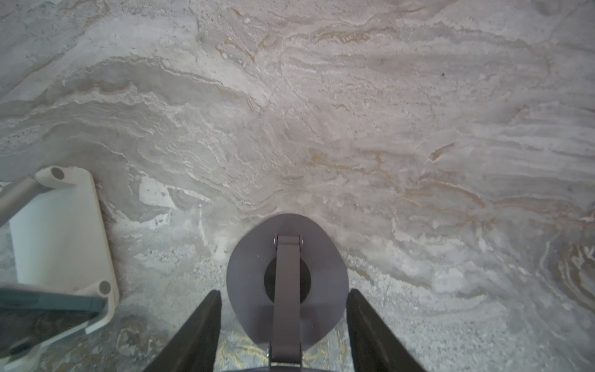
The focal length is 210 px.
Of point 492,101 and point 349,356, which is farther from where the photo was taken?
point 492,101

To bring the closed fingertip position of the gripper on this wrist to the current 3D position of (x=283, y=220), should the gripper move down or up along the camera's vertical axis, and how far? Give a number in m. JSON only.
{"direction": "up", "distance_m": 0.023}

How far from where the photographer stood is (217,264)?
15.8cm

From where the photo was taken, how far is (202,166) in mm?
174

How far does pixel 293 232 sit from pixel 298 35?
0.170 m

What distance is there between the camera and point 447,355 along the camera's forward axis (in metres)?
0.143

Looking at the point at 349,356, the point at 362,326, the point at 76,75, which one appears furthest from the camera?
the point at 76,75

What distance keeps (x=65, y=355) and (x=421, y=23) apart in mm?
388

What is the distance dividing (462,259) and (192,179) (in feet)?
0.710

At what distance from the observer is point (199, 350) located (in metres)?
0.065

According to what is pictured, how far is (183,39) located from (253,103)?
94mm

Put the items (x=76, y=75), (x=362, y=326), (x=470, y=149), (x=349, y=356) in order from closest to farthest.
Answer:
(x=362, y=326)
(x=349, y=356)
(x=470, y=149)
(x=76, y=75)

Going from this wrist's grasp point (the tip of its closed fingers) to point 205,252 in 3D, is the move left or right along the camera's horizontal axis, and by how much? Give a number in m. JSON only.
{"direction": "left", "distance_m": 0.058}

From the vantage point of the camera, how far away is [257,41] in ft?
0.642

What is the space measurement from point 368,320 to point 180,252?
0.139m

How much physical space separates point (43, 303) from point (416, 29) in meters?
0.324

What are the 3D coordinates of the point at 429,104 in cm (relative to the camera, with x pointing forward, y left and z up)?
(17.9, -12.7, 6.2)

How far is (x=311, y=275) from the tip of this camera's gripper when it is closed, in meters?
0.059

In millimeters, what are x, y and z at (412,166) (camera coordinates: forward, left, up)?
(169, -106, 12)

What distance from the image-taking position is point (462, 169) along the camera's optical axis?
0.548 feet

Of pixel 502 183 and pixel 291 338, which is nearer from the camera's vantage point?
pixel 291 338

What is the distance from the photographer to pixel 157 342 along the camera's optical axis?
0.489ft

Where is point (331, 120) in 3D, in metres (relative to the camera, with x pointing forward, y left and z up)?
(0.178, -0.042, 0.050)

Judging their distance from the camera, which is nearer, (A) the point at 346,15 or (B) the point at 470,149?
(B) the point at 470,149

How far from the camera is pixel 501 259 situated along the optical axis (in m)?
0.153

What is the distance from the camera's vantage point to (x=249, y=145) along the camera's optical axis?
0.176 metres

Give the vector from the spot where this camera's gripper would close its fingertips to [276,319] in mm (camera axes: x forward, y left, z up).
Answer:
(9, 2, -14)
